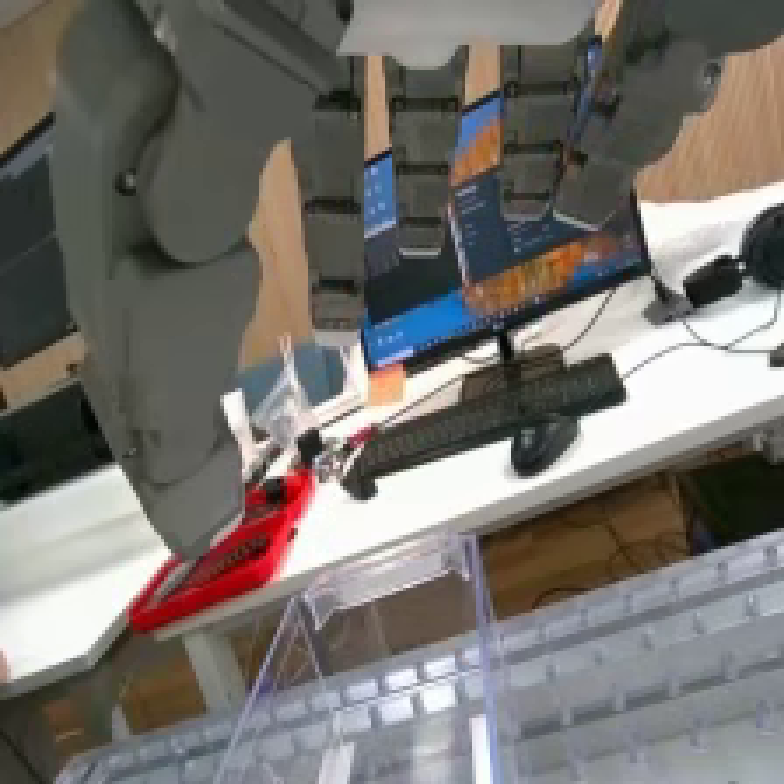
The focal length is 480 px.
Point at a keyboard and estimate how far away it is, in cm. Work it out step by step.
Pixel: (593, 386)
Edge pixels: (347, 474), (619, 372)
Span in pixels = √((619 - 347)² + (474 - 372)²) = 290 px
True span ≈ 44.7 cm
Depth = focal length · true span / span in pixels = 480 · 44.7 / 290 = 74.0 cm
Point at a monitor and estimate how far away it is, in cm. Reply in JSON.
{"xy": [495, 274], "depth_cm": 90.9}
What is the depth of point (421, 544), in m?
0.26
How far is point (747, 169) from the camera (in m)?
2.20
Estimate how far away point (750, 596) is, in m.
0.23
